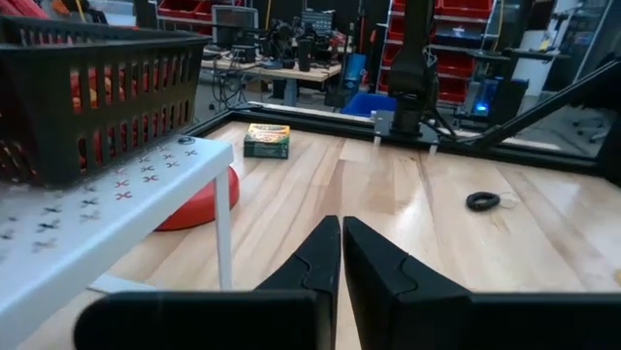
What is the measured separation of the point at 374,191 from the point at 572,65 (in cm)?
466.7

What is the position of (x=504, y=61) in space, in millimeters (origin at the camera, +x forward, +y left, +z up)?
(3237, -1987, 1207)

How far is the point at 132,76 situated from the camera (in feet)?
0.420

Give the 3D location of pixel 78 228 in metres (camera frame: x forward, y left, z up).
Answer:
(0.102, 0.077, -0.017)

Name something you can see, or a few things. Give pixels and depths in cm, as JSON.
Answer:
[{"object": "white perforated rack", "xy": [115, 210], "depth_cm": 11.3}]

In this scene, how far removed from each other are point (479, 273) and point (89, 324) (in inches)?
13.28

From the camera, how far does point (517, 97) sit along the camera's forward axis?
3.235 m

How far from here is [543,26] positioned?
316.8cm

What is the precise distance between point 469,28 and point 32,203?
417.7cm

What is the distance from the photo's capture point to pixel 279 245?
318 millimetres

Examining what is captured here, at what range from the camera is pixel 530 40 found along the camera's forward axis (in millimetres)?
3306

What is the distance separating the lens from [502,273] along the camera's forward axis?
12.10 inches

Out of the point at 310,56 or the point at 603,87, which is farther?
the point at 310,56

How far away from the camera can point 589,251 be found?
0.355 m

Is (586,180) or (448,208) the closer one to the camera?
(448,208)

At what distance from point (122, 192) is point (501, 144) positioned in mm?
683

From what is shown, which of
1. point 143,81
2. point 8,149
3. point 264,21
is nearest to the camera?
point 8,149

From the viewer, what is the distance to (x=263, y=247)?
31.3 cm
